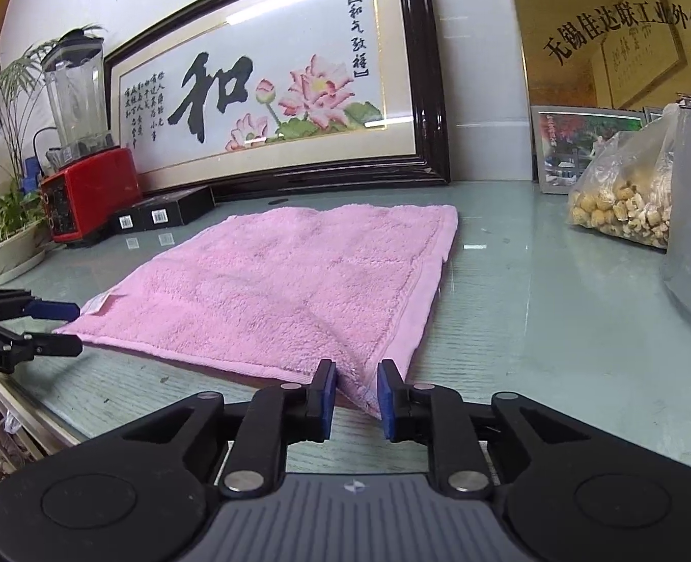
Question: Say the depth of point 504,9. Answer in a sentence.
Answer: From the lens, point 504,9 is about 18.0 inches away.

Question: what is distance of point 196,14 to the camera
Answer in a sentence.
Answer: In this image, the depth of point 196,14 is roughly 24.8 inches.

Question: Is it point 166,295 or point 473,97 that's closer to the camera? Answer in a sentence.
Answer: Of point 166,295 and point 473,97, the lower depth value goes to point 166,295.

